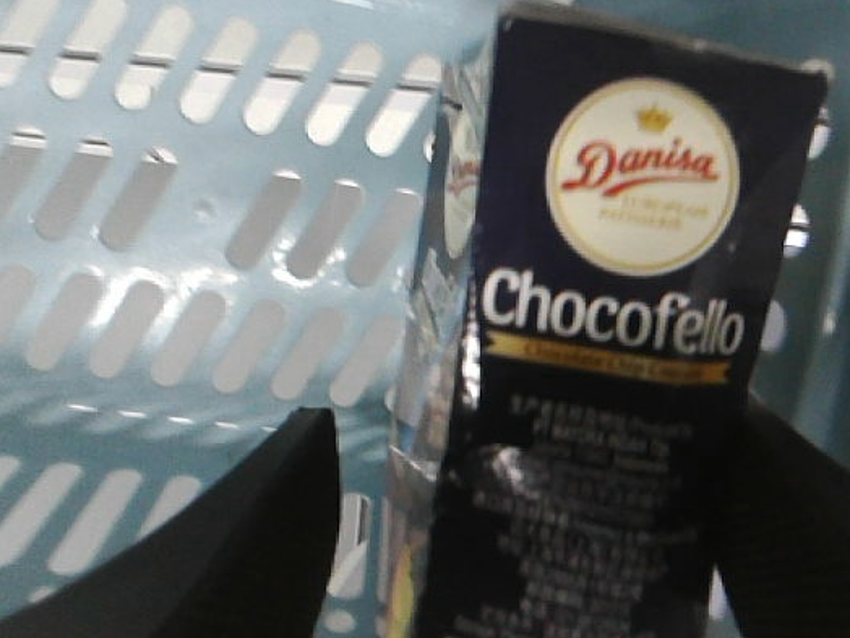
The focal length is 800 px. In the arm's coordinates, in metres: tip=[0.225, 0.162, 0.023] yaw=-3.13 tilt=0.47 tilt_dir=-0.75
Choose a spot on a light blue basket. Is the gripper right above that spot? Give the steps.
Light blue basket: at (203, 255)
Where the gripper would land: (520, 462)
Gap right in the image ~ -0.132 m
Gap up in the image ~ 0.024 m
Image right, in the arm's axes = (cos(yaw), sin(yaw)) = (cos(-3.13), sin(-3.13)) = (-1.000, -0.012)
Image up, in the arm's axes = (-sin(yaw), cos(yaw)) = (0.012, -1.000)
Move = gap right * image right + gap up * image up = -0.132 * (-1.000, -0.012) + 0.024 * (0.012, -1.000) = (0.132, -0.022) m
Target = tip + move = (0.225, 0.162) + (0.132, -0.022) = (0.357, 0.140) m
Distance to move = sqrt(0.132**2 + (-0.022)**2) = 0.134 m
Lined up (within 0.02 m)? 0.134 >= 0.02, so no
